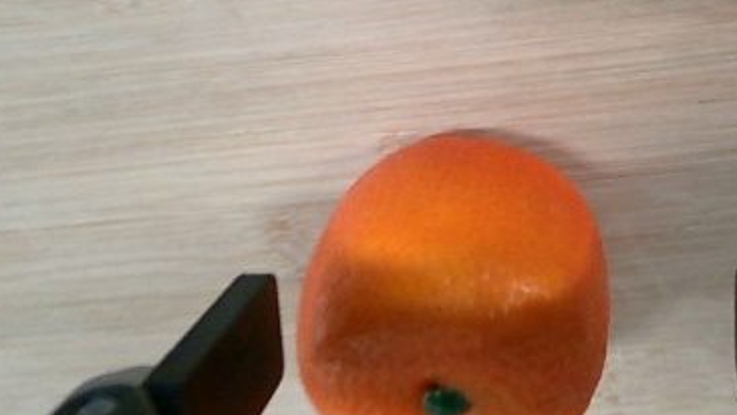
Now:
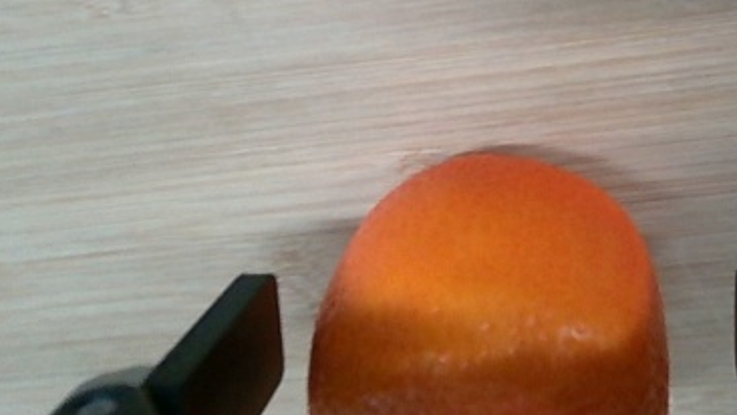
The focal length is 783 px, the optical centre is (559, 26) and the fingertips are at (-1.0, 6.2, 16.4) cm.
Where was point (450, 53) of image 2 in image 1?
[423, 47]
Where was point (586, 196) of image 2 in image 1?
[541, 174]
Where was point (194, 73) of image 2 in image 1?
[196, 62]
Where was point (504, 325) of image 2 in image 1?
[464, 279]
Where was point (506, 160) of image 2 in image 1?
[471, 141]
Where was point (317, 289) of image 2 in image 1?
[304, 254]
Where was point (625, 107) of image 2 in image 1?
[577, 97]
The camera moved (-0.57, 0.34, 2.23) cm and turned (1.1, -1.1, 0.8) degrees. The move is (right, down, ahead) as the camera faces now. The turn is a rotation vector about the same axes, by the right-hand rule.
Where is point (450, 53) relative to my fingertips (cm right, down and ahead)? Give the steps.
Same point in image 1: (423, 47)
Lens distortion: small
Without the rotation = (423, 47) rotated by (-1.1, 1.1, -0.8) degrees = (439, 64)
Parallax in x = 439 - 450 = -11 px
Pixels from centre = 439 - 559 = -120 px
Depth = (focal length · move right - pixels from centre · move ahead) / parallax = (783 · (-0.57) - (-120) · 2.23) / (-11) = (-446.31 - (-267.6)) / (-11) = -178.71 / (-11) = 16.2 cm
Right of the camera = (x - centre x) · depth / focal length = (450 - 559) · 16.2 / 783 = -2.3 cm
Down from the camera = (y - centre y) · depth / focal length = (53 - 26) · 16.2 / 783 = 0.6 cm
Offset = (right, down, depth) - fingertips = (-2.3, 0.6, 16.2) - (-1.0, 6.2, 16.4) = (-1.3, -5.6, -0.2) cm
Between the fingers? no
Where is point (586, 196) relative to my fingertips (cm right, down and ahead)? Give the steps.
Same point in image 1: (541, 174)
Lens distortion: small
Without the rotation = (541, 174) rotated by (-1.1, 1.1, -0.8) degrees = (558, 190)
Parallax in x = 558 - 586 = -28 px
Pixels from centre = 558 - 559 = -1 px
Depth = (focal length · move right - pixels from centre · move ahead) / parallax = (783 · (-0.57) - (-1) · 2.23) / (-28) = (-446.31 - (-2.23)) / (-28) = -444.08 / (-28) = 15.9 cm
Right of the camera = (x - centre x) · depth / focal length = (586 - 559) · 15.9 / 783 = 0.5 cm
Down from the camera = (y - centre y) · depth / focal length = (196 - 26) · 15.9 / 783 = 3.5 cm
Offset = (right, down, depth) - fingertips = (0.5, 3.5, 15.9) - (-1.0, 6.2, 16.4) = (1.5, -2.7, -0.5) cm
Between the fingers? no
